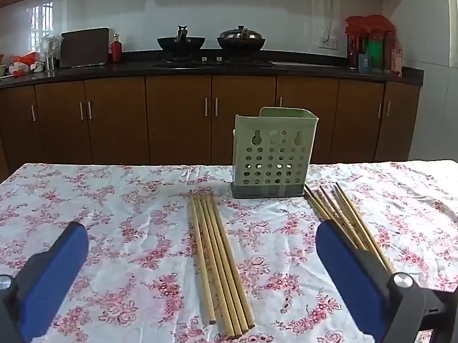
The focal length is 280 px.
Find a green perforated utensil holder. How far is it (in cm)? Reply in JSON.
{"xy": [273, 144], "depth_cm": 42.7}
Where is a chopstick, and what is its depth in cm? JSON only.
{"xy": [223, 234], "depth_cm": 36.2}
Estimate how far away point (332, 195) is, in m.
0.464
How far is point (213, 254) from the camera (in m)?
0.323
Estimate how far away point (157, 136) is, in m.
1.646
